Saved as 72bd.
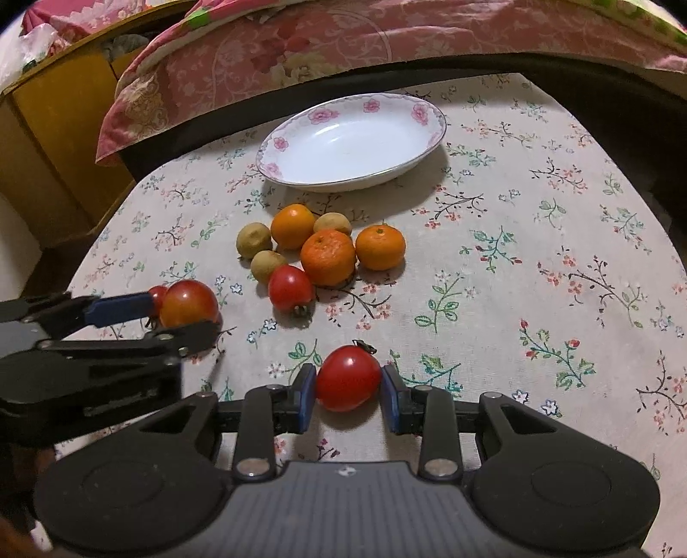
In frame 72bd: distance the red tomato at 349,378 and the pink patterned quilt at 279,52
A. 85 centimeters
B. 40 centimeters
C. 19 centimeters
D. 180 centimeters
B
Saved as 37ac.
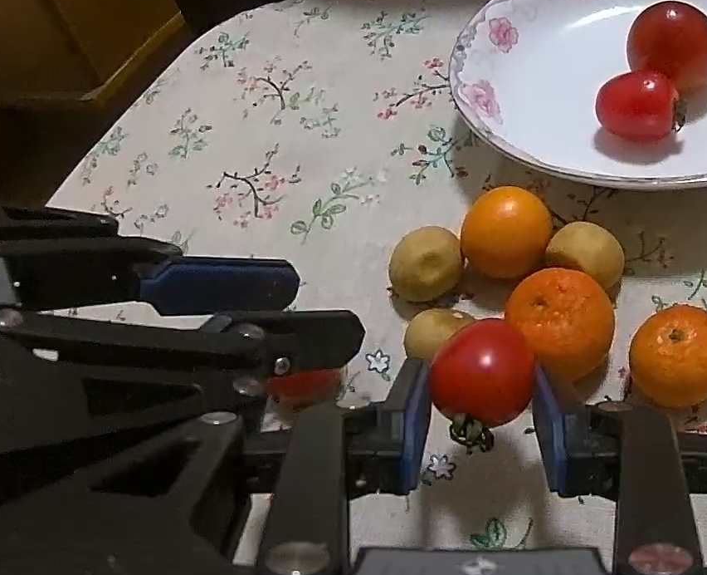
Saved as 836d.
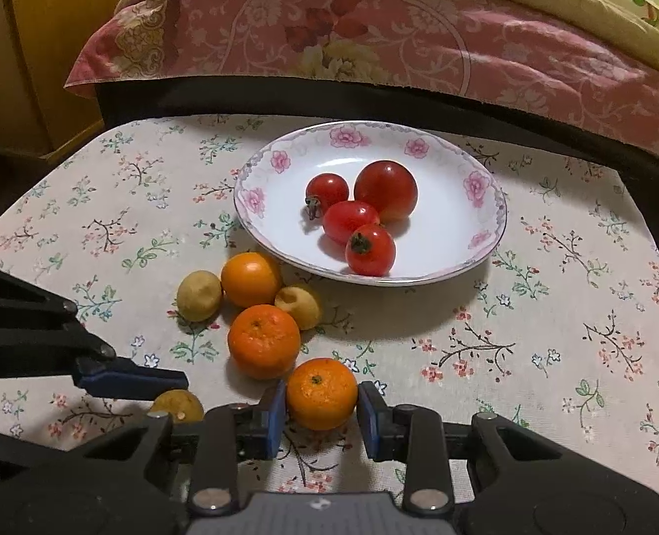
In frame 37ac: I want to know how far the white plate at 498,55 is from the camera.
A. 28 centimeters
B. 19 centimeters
A
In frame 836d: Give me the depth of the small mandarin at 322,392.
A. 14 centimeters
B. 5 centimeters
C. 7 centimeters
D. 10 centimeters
A
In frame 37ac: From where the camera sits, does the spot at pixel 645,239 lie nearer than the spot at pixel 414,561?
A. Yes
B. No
B
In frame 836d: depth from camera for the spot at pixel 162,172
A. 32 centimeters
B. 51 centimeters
A
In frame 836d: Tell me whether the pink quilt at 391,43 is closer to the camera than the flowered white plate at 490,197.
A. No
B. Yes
A
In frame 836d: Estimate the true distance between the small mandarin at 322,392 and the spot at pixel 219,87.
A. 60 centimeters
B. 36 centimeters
B
